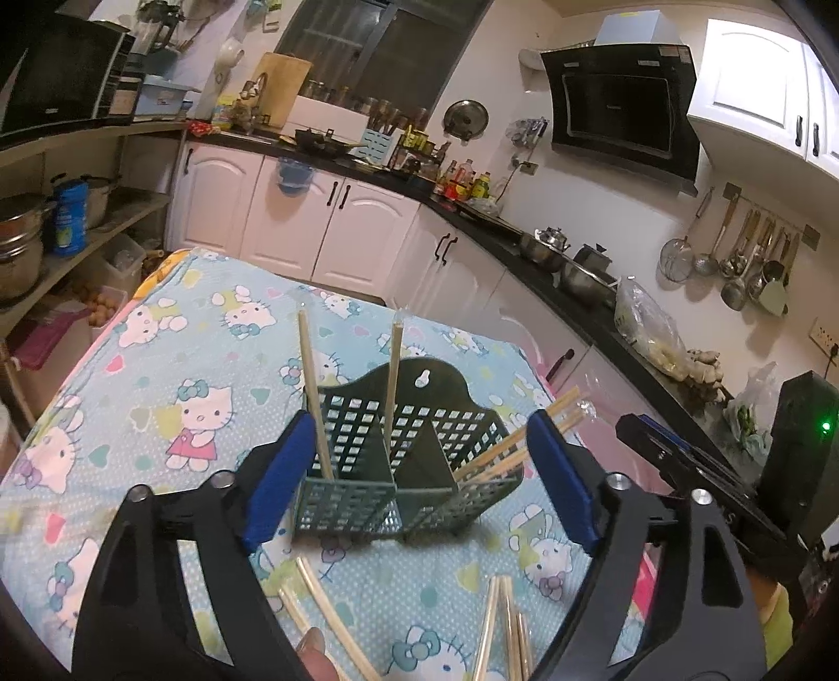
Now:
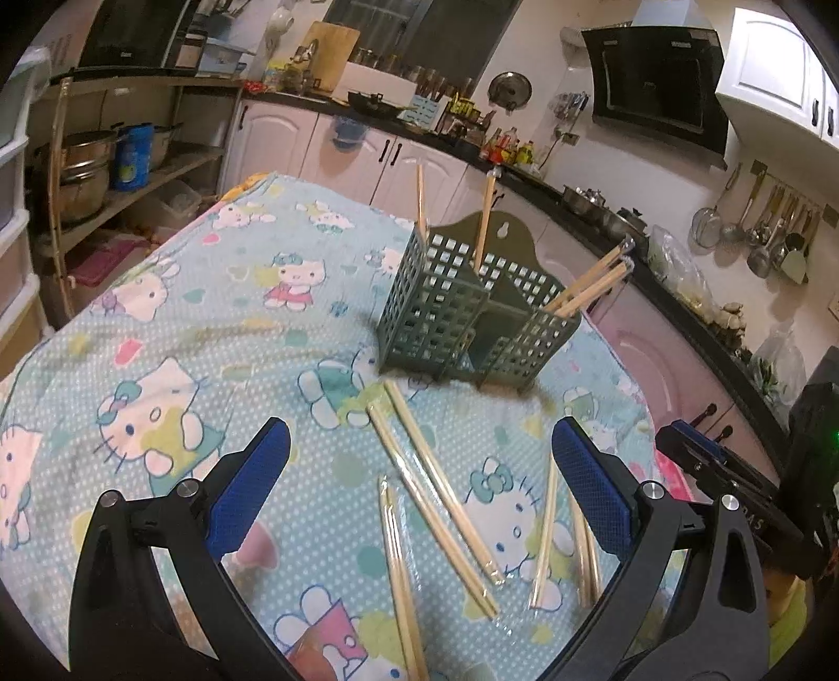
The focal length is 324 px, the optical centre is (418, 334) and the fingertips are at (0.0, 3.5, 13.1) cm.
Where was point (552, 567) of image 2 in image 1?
out of view
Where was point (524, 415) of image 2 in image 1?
[459, 564]
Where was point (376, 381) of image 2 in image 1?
[287, 557]
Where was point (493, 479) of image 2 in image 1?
[417, 647]
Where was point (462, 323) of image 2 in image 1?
[371, 507]
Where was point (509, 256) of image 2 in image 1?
[434, 404]
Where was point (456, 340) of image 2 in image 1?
[369, 516]
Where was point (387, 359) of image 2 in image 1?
[296, 533]
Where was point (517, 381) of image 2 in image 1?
[452, 524]
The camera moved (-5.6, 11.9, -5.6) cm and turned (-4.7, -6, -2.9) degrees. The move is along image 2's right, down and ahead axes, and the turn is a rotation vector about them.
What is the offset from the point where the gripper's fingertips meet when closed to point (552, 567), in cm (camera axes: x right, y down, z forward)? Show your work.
Same point in image 1: out of view, so can't triangulate
Depth: about 19.2 cm
Right of the camera: about 10.7 cm
Down from the camera: about 18.6 cm
From the fingertips = (right, down, depth) - fingertips = (10.7, 18.6, 19.2) - (0.0, 3.5, 13.1) = (10.7, 15.1, 6.1) cm
Would the fingertips close on that exact spot? no
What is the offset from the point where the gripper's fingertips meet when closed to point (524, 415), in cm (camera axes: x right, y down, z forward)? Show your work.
Same point in image 1: (459, 564)
Lens distortion: too large to triangulate
Depth: about 32.2 cm
Right of the camera: about 11.2 cm
Down from the camera: about 8.6 cm
From the fingertips = (right, down, depth) - fingertips = (11.2, 8.6, 32.2) - (0.0, 3.5, 13.1) = (11.2, 5.1, 19.1) cm
Would the fingertips close on that exact spot? no
